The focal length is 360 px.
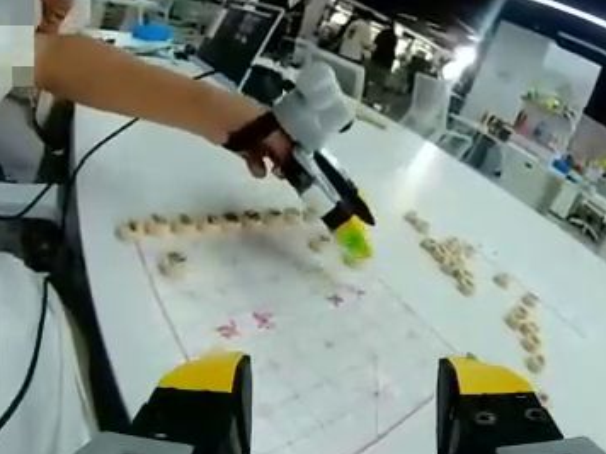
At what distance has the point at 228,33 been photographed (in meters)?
0.925

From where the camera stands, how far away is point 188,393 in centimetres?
8.6

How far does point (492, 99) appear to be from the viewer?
4280 millimetres

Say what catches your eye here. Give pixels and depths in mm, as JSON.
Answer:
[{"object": "board", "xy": [303, 359], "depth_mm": 289}]

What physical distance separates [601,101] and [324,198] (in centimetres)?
571.8

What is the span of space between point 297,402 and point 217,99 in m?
0.306

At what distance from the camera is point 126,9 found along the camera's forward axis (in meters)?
3.993

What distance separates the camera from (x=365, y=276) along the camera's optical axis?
0.420 meters

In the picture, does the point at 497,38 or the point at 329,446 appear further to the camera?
the point at 497,38

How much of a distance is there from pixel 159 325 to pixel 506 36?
18.144ft

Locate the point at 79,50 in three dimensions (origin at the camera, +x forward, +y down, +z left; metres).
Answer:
(0.310, -0.188, 0.259)

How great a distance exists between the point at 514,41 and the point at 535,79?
3.637 feet

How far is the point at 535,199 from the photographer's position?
114.65 inches

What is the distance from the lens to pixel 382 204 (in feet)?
2.040

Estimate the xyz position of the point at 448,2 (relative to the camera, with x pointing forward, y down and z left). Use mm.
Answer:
(4039, -3162, -2000)

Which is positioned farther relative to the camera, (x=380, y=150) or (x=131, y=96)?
(x=380, y=150)

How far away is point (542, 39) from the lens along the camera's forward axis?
11.974ft

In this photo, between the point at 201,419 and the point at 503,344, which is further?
the point at 503,344
